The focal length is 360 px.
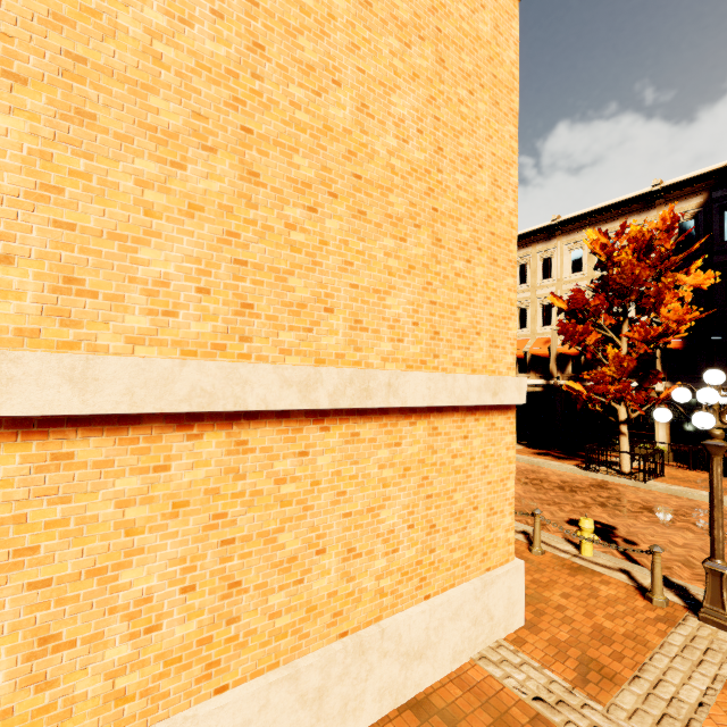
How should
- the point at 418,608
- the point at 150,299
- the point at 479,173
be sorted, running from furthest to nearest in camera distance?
the point at 479,173 > the point at 418,608 > the point at 150,299

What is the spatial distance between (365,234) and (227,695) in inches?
168

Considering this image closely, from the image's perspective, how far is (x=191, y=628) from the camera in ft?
9.16

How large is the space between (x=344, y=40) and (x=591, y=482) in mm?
15191

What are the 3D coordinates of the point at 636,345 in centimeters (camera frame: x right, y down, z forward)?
(1016, -65, 1352)

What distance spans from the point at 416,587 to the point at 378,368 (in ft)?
8.38

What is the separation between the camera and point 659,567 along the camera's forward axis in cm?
577

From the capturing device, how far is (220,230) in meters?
2.98

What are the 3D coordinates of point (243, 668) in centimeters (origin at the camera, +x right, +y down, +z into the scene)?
(-99, 253, 301)

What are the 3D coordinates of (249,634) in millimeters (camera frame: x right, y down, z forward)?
(-957, 2271, 3047)

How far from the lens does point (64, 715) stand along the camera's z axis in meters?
2.35

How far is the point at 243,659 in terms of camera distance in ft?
9.89

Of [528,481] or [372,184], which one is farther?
[528,481]

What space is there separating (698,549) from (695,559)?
2.29ft

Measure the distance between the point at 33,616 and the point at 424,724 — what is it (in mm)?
3616

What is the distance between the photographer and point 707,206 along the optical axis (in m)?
16.8

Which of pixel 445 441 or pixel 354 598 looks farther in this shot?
pixel 445 441

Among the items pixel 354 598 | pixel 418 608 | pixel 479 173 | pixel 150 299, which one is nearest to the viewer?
pixel 150 299

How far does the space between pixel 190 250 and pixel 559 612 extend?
22.5 feet

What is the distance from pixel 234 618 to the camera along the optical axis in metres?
2.98

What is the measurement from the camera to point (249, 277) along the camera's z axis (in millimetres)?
3111

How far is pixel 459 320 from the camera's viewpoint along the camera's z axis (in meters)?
4.68

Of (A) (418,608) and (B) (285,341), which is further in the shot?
(A) (418,608)
